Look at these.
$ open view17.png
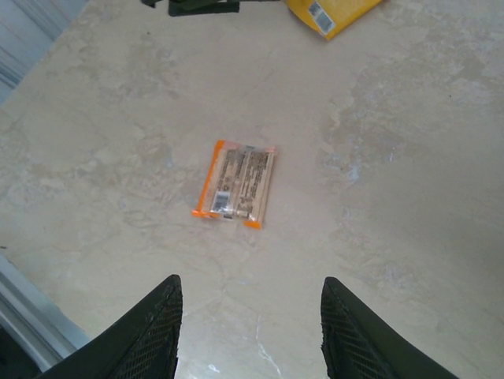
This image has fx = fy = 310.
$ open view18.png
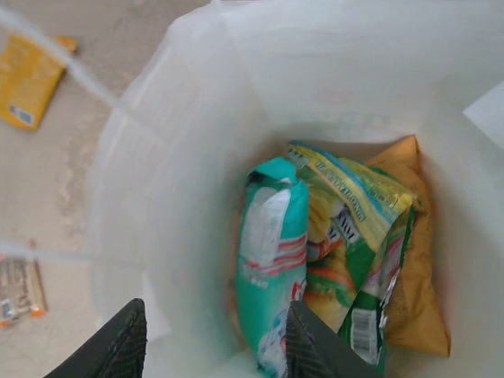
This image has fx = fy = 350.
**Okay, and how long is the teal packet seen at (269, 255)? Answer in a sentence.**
The true length of the teal packet seen at (269, 255), not its pixel size, is 5.9 inches.

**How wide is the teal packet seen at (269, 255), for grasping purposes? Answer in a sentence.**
The width across the teal packet seen at (269, 255) works out to 2.0 inches.

